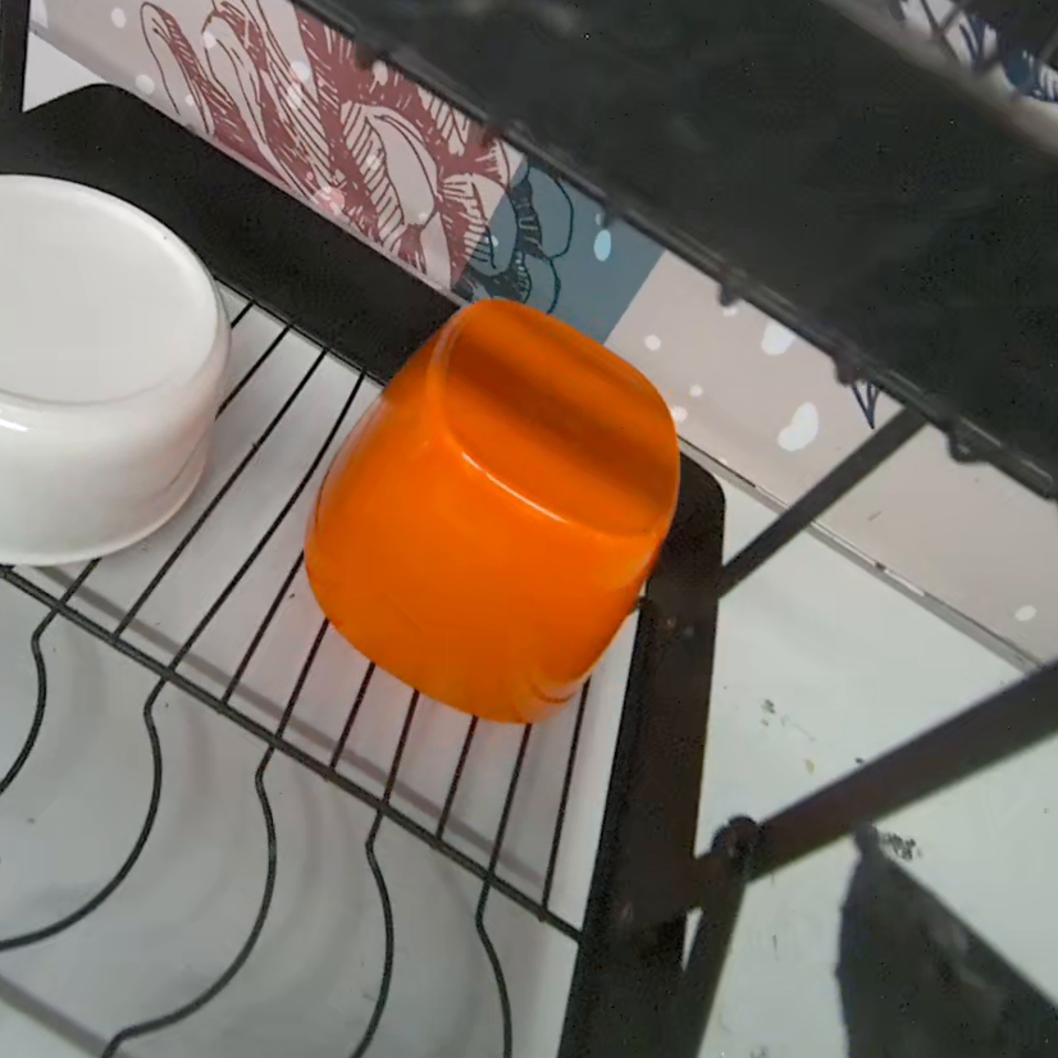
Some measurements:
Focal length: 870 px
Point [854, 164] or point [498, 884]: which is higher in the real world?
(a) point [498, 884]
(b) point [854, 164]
b
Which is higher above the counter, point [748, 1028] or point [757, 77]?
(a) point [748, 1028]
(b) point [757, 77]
b
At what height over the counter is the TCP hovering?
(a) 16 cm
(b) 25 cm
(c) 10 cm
a
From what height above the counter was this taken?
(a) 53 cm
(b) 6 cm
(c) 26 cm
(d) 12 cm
c
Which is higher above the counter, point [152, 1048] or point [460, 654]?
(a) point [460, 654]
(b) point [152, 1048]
a
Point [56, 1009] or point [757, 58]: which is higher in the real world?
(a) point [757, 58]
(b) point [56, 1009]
a
